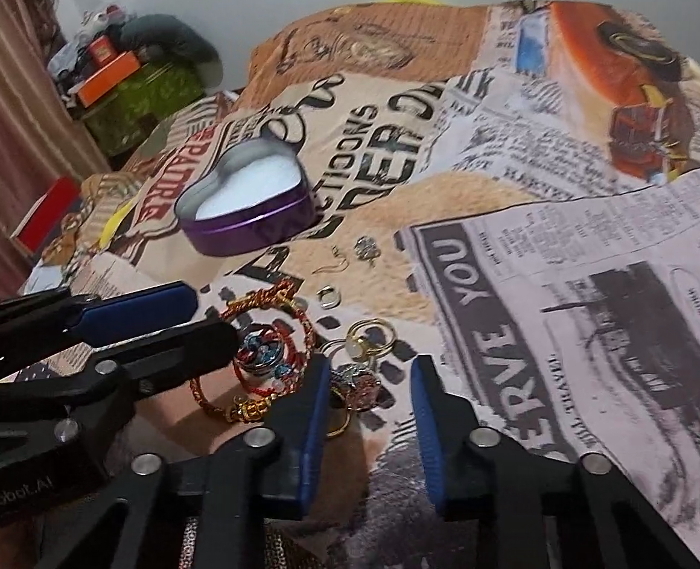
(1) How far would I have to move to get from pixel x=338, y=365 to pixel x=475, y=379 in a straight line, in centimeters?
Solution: About 5.2 centimeters.
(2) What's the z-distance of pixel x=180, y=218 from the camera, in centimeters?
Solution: Around 24.1 centimeters.
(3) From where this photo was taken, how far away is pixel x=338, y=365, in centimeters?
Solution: It's roughly 14.1 centimeters from the lens.
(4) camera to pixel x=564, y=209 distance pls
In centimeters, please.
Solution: It's roughly 19.2 centimeters from the lens.
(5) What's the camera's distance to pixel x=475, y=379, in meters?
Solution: It's roughly 0.125 meters from the lens.
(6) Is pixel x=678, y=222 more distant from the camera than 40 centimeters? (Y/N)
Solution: N
